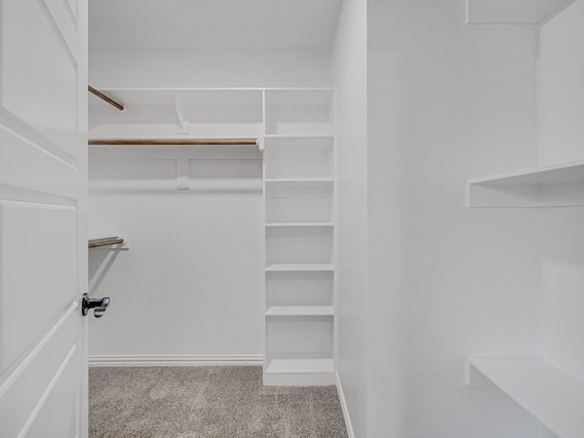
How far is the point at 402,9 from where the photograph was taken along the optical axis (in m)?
1.38

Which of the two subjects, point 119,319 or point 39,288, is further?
point 119,319

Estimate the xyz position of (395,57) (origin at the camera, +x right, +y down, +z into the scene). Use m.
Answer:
(0.39, -0.61, 1.38)

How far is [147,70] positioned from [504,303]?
2.65 meters

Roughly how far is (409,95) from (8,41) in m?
1.20

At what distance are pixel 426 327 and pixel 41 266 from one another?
125 cm

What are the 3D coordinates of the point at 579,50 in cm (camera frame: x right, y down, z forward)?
(93, -55, 118)

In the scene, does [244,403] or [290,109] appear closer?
[244,403]

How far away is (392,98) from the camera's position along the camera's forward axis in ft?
4.54

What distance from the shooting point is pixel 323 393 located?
91.5 inches

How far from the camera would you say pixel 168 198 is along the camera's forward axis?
8.93 ft

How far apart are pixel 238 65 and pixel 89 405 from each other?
2.41 m

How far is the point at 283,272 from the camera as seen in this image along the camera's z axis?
262 cm

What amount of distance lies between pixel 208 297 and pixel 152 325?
0.46 metres

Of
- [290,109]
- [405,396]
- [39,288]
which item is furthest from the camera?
[290,109]

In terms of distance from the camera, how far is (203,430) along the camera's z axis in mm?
1939

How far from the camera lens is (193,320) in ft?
9.00

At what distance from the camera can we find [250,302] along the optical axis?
274 centimetres

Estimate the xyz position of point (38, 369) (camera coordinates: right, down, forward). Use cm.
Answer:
(-53, 31, 77)

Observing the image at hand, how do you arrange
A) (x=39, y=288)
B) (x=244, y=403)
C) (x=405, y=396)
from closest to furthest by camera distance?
(x=39, y=288), (x=405, y=396), (x=244, y=403)

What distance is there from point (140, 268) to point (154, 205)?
1.56 ft

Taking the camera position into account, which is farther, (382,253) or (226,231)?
(226,231)

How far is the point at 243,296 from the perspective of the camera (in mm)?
2736
